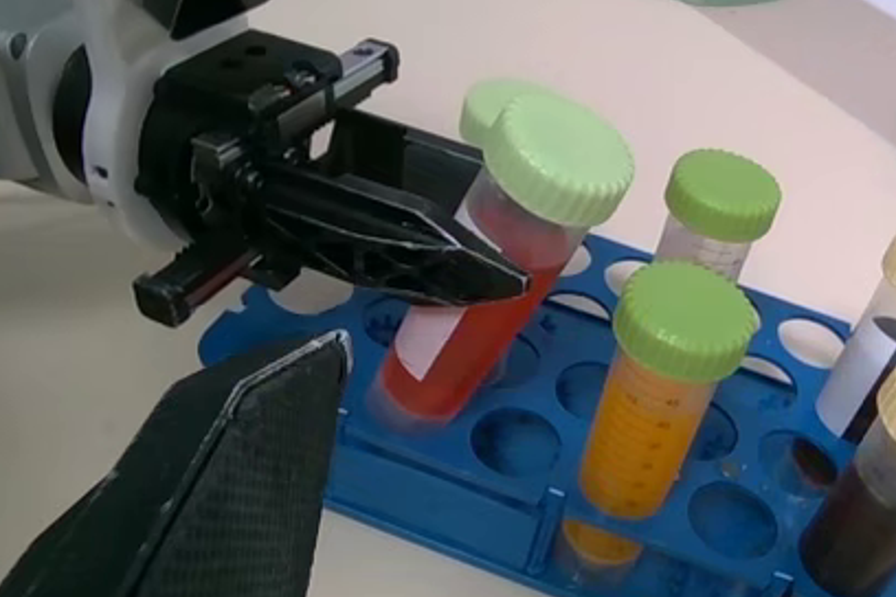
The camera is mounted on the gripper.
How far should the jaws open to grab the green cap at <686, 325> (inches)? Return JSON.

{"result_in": 1.3}

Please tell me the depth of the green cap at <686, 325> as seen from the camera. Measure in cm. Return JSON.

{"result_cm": 21.0}

